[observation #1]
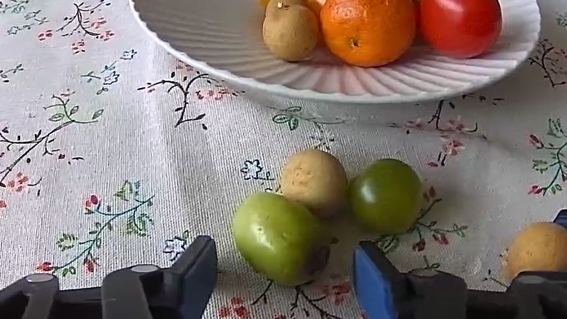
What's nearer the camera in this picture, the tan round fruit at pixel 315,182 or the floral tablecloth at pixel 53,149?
the tan round fruit
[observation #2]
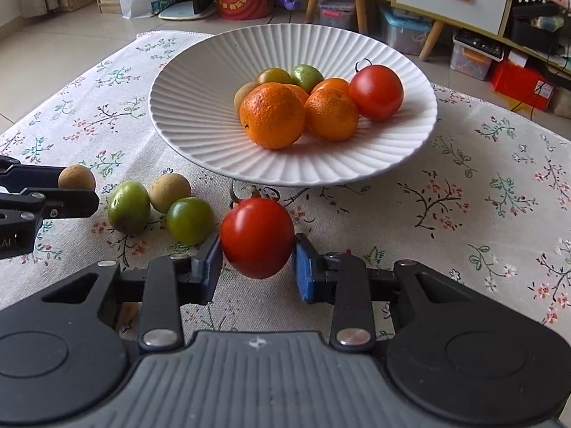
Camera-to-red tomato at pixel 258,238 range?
approx. 11.9 centimeters
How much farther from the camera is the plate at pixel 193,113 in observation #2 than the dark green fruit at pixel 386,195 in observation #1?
6.2 centimeters
